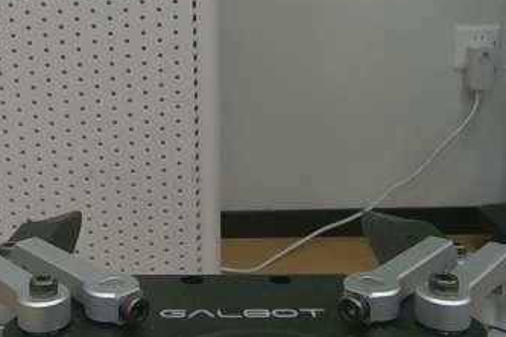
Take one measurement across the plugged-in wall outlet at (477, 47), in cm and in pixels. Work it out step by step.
True size ≈ 8.2 cm
Edges: (455, 47), (499, 47)
Apparent size = 499 - 455 = 44 px
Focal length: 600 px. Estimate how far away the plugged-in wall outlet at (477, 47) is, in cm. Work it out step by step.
Distance = focal length * true size / apparent size = 600 * 8.2 / 44 = 111.8 cm
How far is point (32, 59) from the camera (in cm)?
63.0
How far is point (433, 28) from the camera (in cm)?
114.9
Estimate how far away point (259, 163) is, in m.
1.215
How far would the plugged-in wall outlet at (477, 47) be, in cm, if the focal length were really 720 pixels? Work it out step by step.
Distance = focal length * true size / apparent size = 720 * 8.2 / 44 = 134.2 cm
